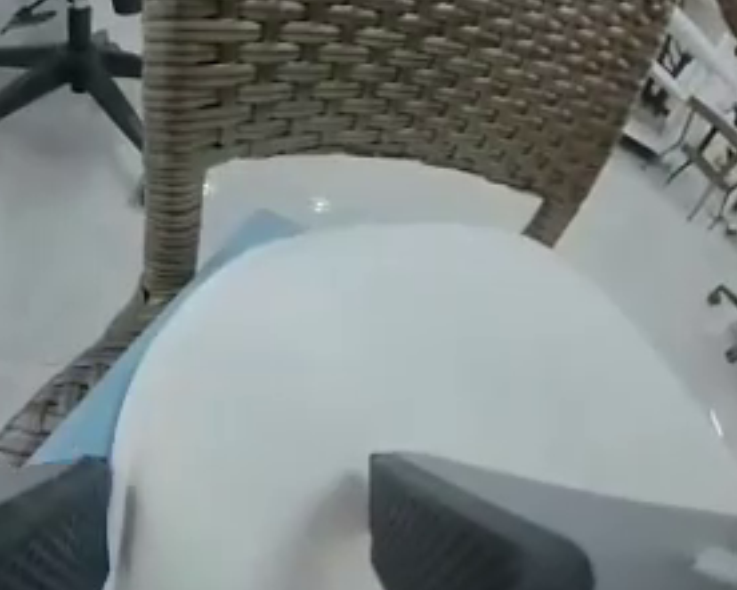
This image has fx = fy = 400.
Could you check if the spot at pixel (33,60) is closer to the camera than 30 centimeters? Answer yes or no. No.
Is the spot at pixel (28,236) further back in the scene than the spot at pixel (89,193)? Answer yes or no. No.
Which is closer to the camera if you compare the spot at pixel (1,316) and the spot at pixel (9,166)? spot at pixel (1,316)
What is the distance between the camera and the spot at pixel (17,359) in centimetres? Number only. 38.9
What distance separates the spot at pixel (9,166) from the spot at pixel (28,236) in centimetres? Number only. 18.5
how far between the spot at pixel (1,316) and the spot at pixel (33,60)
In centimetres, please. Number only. 63.6
